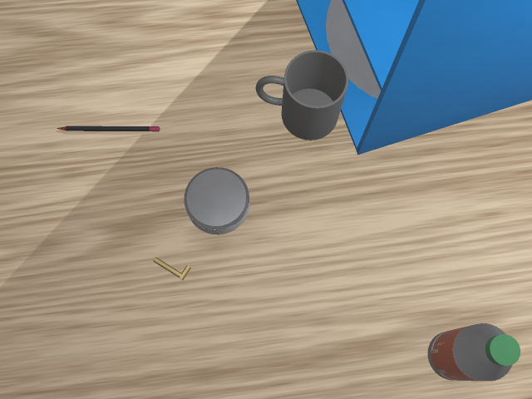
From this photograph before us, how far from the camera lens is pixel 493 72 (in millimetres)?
698

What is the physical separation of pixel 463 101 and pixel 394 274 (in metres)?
0.239

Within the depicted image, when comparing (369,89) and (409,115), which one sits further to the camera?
(369,89)

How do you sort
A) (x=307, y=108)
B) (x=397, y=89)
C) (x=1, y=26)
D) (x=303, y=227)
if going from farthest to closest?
(x=1, y=26) > (x=303, y=227) > (x=307, y=108) > (x=397, y=89)

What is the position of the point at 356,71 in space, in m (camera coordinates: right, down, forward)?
(0.127, -0.179, 0.841)

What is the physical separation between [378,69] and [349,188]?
0.665 ft

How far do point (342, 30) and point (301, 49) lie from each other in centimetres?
6.4

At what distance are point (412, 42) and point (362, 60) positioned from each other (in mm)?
305

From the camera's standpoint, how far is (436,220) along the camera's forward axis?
804mm

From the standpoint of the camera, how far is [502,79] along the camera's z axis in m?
0.730

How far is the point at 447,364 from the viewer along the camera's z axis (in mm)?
682

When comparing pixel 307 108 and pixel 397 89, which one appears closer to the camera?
pixel 397 89

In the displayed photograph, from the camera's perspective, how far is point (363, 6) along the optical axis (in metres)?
0.681

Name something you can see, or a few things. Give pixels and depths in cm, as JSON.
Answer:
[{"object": "bottle", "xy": [473, 353], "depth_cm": 61.9}, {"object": "pen", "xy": [110, 128], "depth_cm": 83.0}]

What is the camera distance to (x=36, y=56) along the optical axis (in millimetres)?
869

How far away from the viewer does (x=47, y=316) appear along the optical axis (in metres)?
0.765

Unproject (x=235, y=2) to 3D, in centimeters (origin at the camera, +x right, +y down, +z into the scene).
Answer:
(-4.5, -29.4, 89.6)

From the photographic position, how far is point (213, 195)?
30.51 inches
